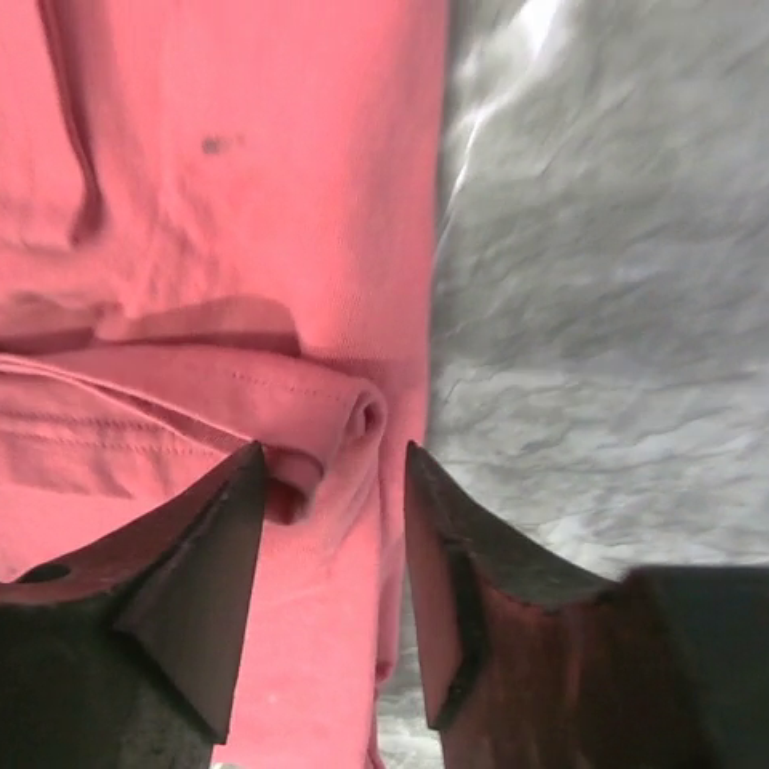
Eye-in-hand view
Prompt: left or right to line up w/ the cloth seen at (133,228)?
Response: left

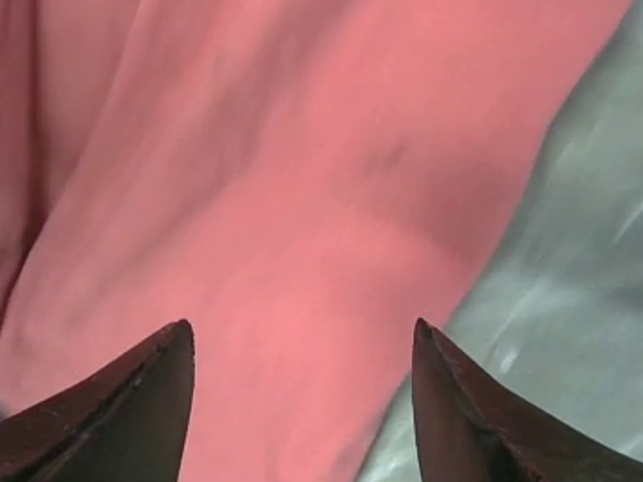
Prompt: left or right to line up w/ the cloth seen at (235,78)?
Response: left

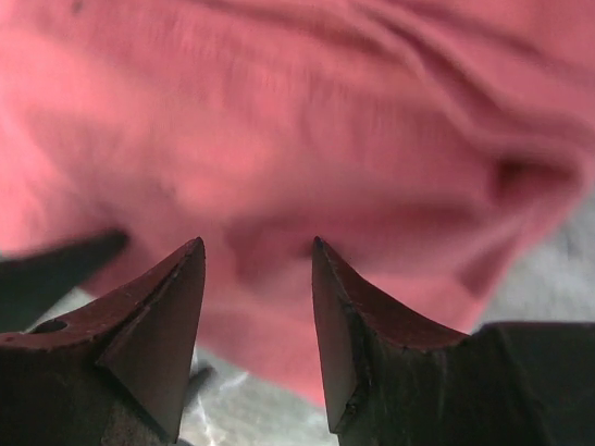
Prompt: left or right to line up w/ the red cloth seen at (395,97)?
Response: right

